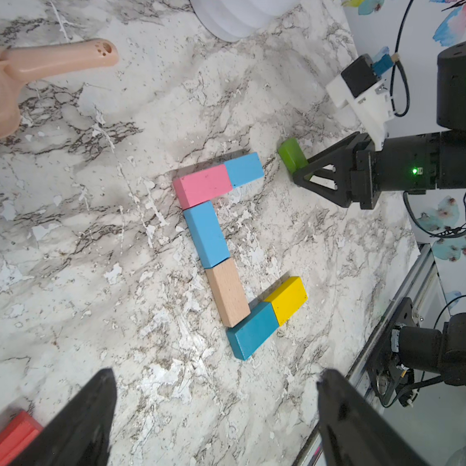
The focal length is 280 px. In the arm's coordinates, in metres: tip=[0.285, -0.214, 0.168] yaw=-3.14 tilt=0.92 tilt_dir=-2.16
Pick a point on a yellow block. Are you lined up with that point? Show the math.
Yellow block: at (288, 297)
Where the gripper would land if it went straight down: (95, 334)
Offset right in the image ≈ 0.210 m
Offset up in the image ≈ 0.027 m
Image right, in the arm's axes = (cos(yaw), sin(yaw)) = (cos(-3.14), sin(-3.14)) = (-1.000, -0.002)
Image up, in the arm's axes = (-sin(yaw), cos(yaw)) = (0.002, -1.000)
Move = offset right × image right + offset up × image up = 0.210 × (-1.000, -0.002) + 0.027 × (0.002, -1.000) = (-0.210, -0.027) m
New position = tip + move = (0.285, -0.214) + (-0.210, -0.027) = (0.075, -0.241) m
Distance to move = √((-0.210)² + (-0.027)²) = 0.212 m
Lined up (within 0.02 m)? 0.212 ≥ 0.02, so no
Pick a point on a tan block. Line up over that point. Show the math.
Tan block: at (224, 277)
Where the gripper would land if it went straight down: (95, 334)
Offset right in the image ≈ 0.114 m
Offset up in the image ≈ 0.044 m
Image right, in the arm's axes = (cos(yaw), sin(yaw)) = (cos(-3.14), sin(-3.14)) = (-1.000, -0.002)
Image up, in the arm's axes = (-sin(yaw), cos(yaw)) = (0.002, -1.000)
Move = offset right × image right + offset up × image up = 0.114 × (-1.000, -0.002) + 0.044 × (0.002, -1.000) = (-0.114, -0.044) m
New position = tip + move = (0.285, -0.214) + (-0.114, -0.044) = (0.171, -0.258) m
Distance to move = √((-0.114)² + (-0.044)²) = 0.122 m
Lined up before moving (within 0.02 m)? 0.122 ≥ 0.02, so no
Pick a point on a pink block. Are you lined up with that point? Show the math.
Pink block: at (205, 184)
Where the gripper would land if it went straight down: (95, 334)
Offset right in the image ≈ 0.087 m
Offset up in the image ≈ 0.130 m
Image right, in the arm's axes = (cos(yaw), sin(yaw)) = (cos(-3.14), sin(-3.14)) = (-1.000, -0.002)
Image up, in the arm's axes = (-sin(yaw), cos(yaw)) = (0.002, -1.000)
Move = offset right × image right + offset up × image up = 0.087 × (-1.000, -0.002) + 0.130 × (0.002, -1.000) = (-0.087, -0.130) m
New position = tip + move = (0.285, -0.214) + (-0.087, -0.130) = (0.198, -0.344) m
Distance to move = √((-0.087)² + (-0.130)²) = 0.156 m
Lined up (within 0.02 m)? 0.156 ≥ 0.02, so no
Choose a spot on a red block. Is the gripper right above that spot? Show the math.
Red block: at (22, 430)
Where the gripper would land if it went straight down: (95, 334)
Offset right in the image ≈ -0.042 m
Offset up in the image ≈ -0.049 m
Image right, in the arm's axes = (cos(yaw), sin(yaw)) = (cos(-3.14), sin(-3.14)) = (-1.000, -0.002)
Image up, in the arm's axes = (-sin(yaw), cos(yaw)) = (0.002, -1.000)
Move = offset right × image right + offset up × image up = -0.042 × (-1.000, -0.002) + (-0.049) × (0.002, -1.000) = (0.042, 0.049) m
New position = tip + move = (0.285, -0.214) + (0.042, 0.049) = (0.327, -0.165) m
Distance to move = √(0.042² + 0.049²) = 0.065 m
Lined up (within 0.02 m)? 0.065 ≥ 0.02, so no
